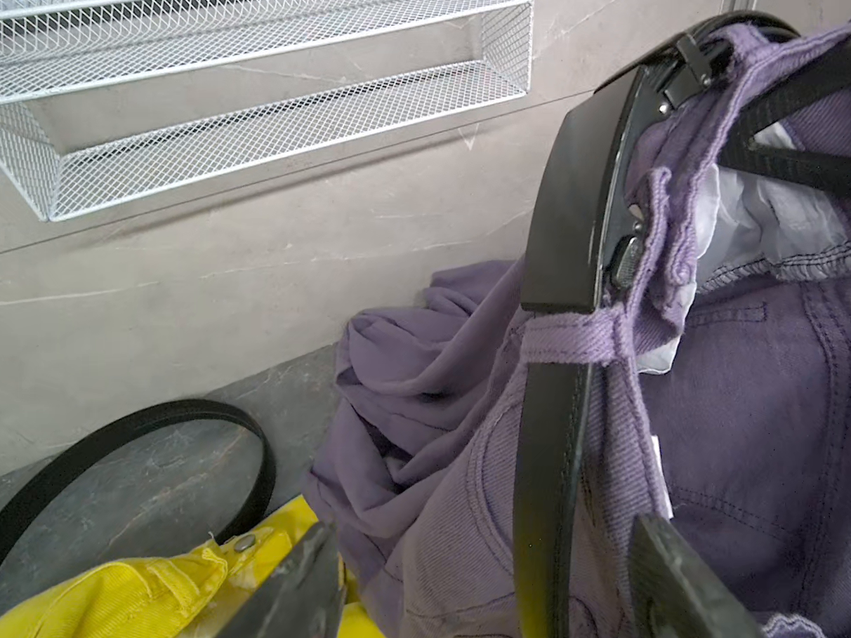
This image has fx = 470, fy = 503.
Do I correct left or right to get aligned with the belt buckle near (x=684, y=69)?
Answer: right
To aim at the belt buckle near (x=684, y=69), must I shift up or down in what my camera sees?
Answer: up
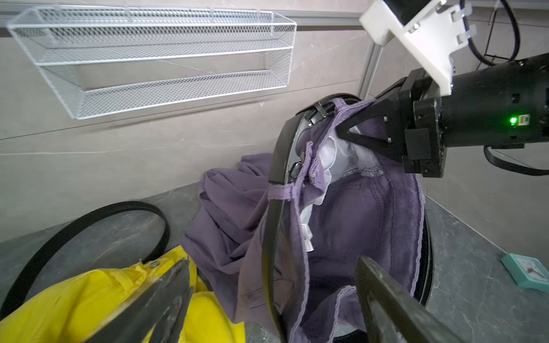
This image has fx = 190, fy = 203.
Do I correct left or right to get aligned with the waistband near (x=405, y=200)?
Answer: right
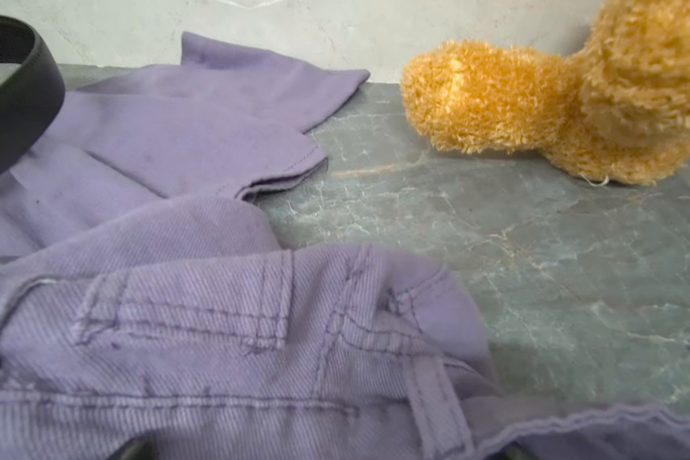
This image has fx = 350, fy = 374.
Do I correct left or right to get aligned with the purple waistband near (x=224, y=409)?
Answer: left
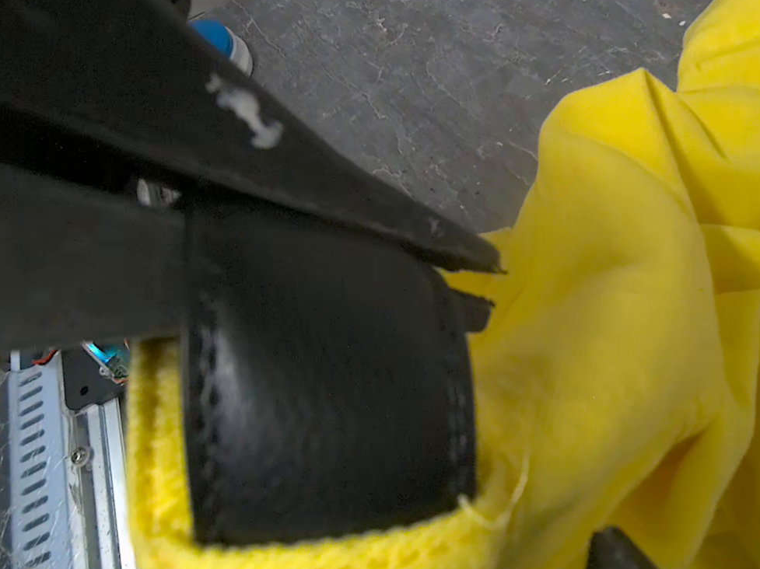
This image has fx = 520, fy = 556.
Do I correct left or right to get aligned with the slotted rail near (x=56, y=512)?
Answer: left
